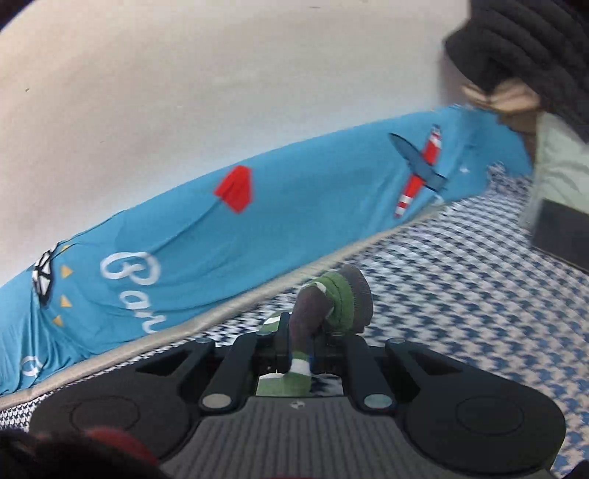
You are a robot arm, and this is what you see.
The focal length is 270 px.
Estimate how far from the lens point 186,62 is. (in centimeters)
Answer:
33.1cm
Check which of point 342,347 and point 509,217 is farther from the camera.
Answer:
point 509,217
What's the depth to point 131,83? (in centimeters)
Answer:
31.0cm
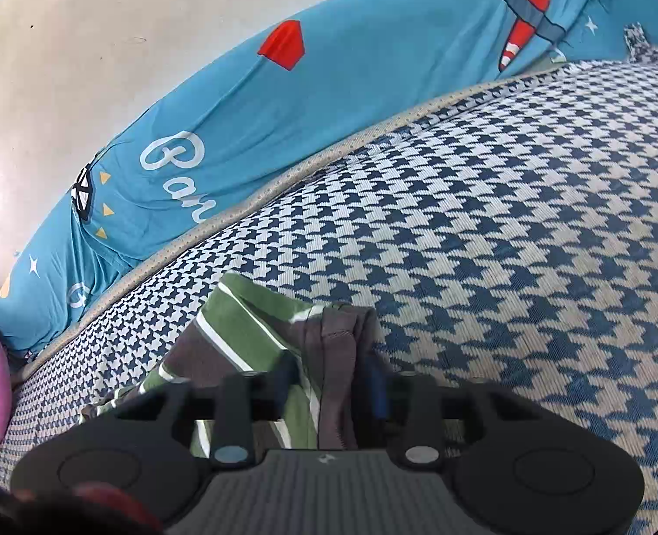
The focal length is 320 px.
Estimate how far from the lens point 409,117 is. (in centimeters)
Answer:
30.6cm
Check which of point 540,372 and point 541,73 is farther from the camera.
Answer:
point 541,73
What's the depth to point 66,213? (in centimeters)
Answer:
36.2cm
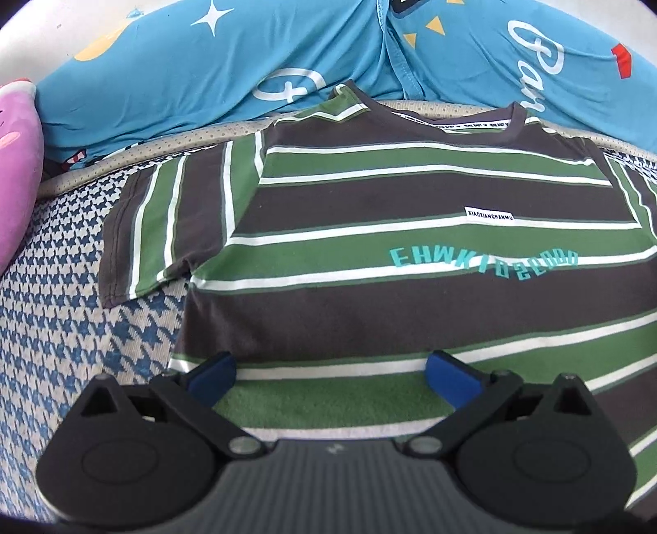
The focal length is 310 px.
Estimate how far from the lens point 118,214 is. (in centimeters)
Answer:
20.6cm
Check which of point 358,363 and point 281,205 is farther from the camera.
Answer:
point 281,205
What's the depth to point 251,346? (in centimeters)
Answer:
15.3cm
